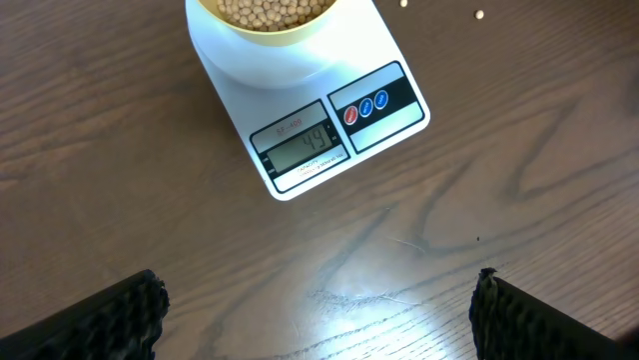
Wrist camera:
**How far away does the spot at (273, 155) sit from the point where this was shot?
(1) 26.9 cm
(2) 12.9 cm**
(1)

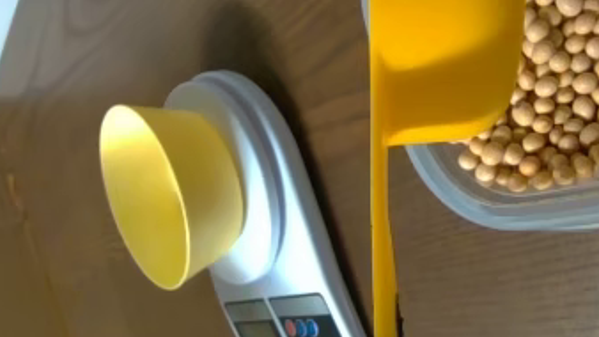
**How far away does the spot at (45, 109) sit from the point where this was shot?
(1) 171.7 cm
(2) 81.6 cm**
(2)

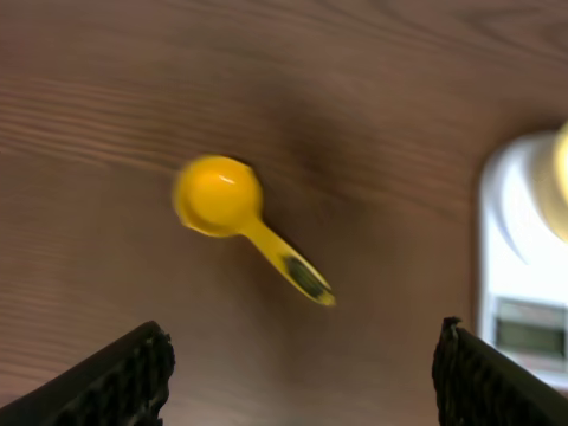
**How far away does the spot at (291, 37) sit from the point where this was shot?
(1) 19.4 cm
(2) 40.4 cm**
(2)

